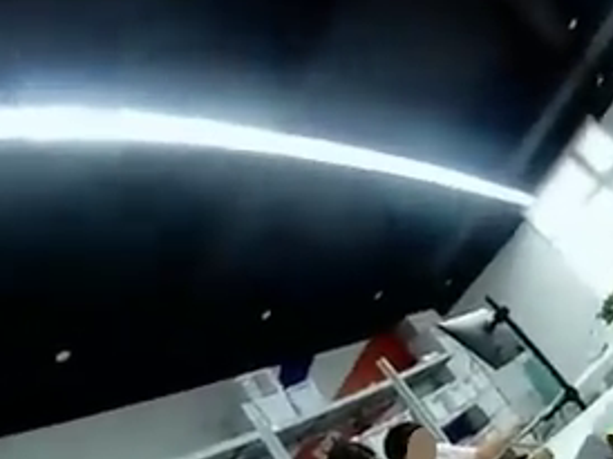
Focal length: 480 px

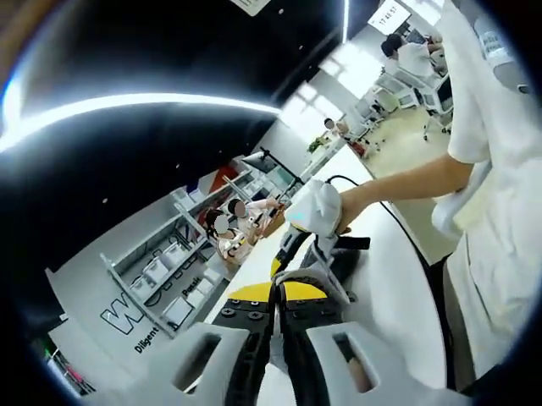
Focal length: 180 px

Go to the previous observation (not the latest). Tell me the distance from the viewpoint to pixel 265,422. ~9.1 feet.
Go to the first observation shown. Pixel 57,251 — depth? ~7.1 feet.
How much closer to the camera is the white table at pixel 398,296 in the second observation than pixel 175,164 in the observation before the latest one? 7.2 feet.
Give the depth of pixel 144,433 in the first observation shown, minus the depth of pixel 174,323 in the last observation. 4.3 feet.
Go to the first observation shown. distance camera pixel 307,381 ~11.3 feet.
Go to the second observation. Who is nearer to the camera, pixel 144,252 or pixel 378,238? Pixel 378,238.
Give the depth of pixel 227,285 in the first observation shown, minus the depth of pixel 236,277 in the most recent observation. 6.2 feet.
